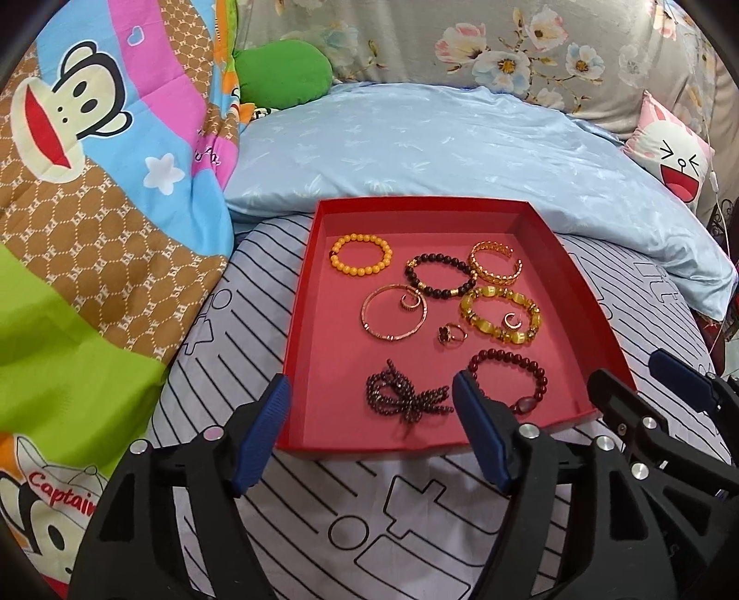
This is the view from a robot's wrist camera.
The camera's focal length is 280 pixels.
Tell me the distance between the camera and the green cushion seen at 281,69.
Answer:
Somewhere near 61.2 cm.
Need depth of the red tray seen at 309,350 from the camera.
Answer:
21.7 cm from the camera.
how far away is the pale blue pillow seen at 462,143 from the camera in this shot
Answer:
Looks like 42.4 cm.
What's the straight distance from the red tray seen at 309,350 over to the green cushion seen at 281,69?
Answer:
Looks like 85.8 cm.
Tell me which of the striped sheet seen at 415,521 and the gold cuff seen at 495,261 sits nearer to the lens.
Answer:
Should be the striped sheet.
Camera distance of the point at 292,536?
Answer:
I'd say 13.0 cm.
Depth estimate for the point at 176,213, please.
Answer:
Around 27.2 cm.
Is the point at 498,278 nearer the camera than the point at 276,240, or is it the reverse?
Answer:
The point at 498,278 sits closer.
